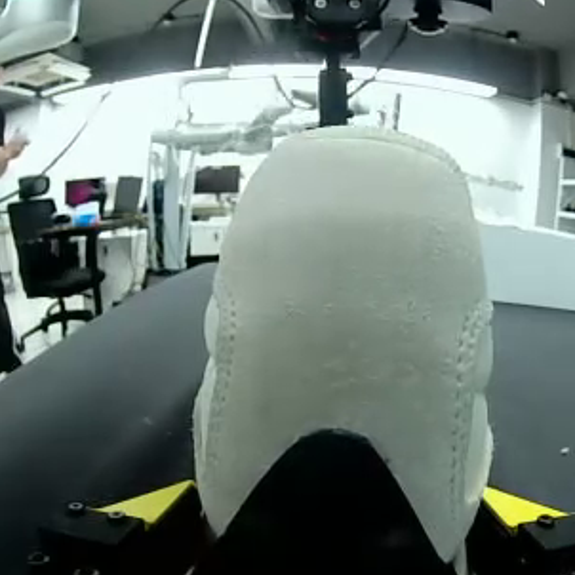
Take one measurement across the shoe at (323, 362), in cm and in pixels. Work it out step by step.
Physical span ≈ 6.1 cm
Endpoints: (209, 354), (490, 374)
Span in pixels = √((490 - 209)² + (374 - 354)²) = 282 px
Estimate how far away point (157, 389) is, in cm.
22.1
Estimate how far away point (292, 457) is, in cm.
7.5
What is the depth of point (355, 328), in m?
0.08
